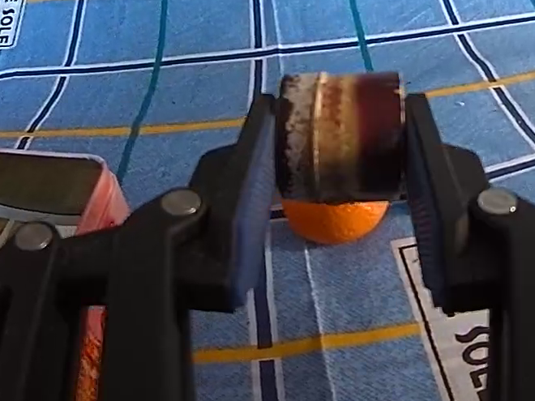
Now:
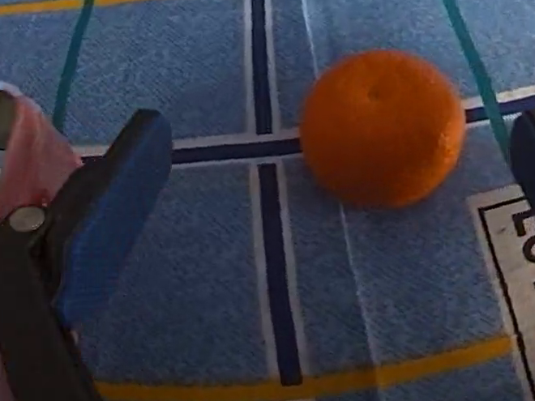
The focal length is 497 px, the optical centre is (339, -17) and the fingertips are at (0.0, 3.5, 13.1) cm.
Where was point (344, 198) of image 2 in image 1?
[304, 234]
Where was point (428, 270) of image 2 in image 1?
[361, 282]
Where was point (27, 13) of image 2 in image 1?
[86, 135]
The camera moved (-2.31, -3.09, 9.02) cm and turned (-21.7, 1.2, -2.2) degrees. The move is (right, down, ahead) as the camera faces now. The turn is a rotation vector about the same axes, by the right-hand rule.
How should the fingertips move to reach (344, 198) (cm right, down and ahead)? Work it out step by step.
Same point in image 1: (304, 234)
Lens distortion: too large to triangulate
Depth by eye ≈ 12.5 cm
Right of the camera ≈ 0.1 cm
Down from the camera ≈ 5.8 cm
From the fingertips = (right, down, depth) - fingertips = (0.1, 5.8, 12.5) - (0.0, 3.5, 13.1) = (0.1, 2.3, -0.6) cm
Would the fingertips close on that exact spot? no
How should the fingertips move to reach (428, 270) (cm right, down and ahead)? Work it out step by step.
Same point in image 1: (361, 282)
Lens distortion: noticeable, but triangulation still works here
With the camera's turn undone = (361, 282) rotated by (21.7, -1.2, 2.2) degrees = (342, 65)
Disparity in y = 65 - 270 = -205 px
Pixels from centre = 65 - (-17) = 82 px
Depth = (focal length * move down - pixels from centre * move ahead) / disparity = (497 * (-3.09) - 82 * 9.02) / (-205) = (-1535.73 - 739.64) / (-205) = -2275.37 / (-205) = 11.1 cm
Right of the camera ≈ 2.3 cm
Down from the camera ≈ 7.4 cm
From the fingertips = (right, down, depth) - fingertips = (2.3, 7.4, 11.1) - (0.0, 3.5, 13.1) = (2.3, 3.9, -2.0) cm
Would the fingertips close on that exact spot? no
